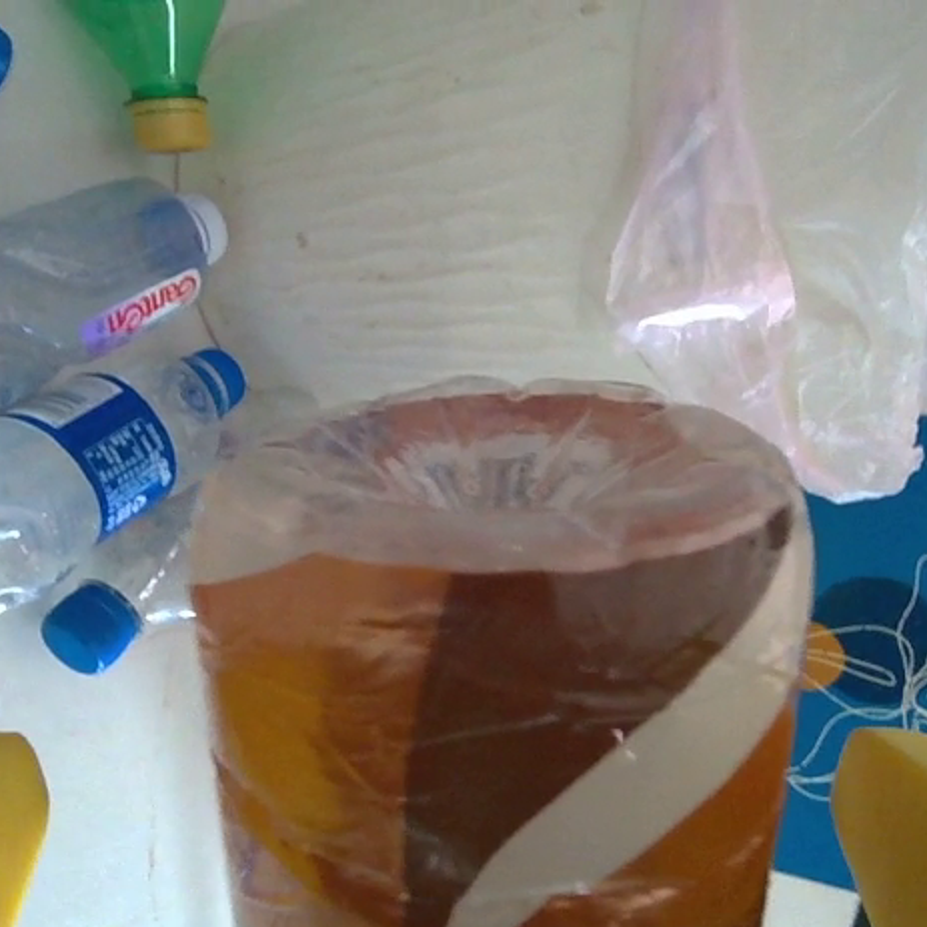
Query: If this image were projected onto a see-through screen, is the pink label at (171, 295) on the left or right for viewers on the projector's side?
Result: Left
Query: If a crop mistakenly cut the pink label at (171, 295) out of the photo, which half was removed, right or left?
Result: Left
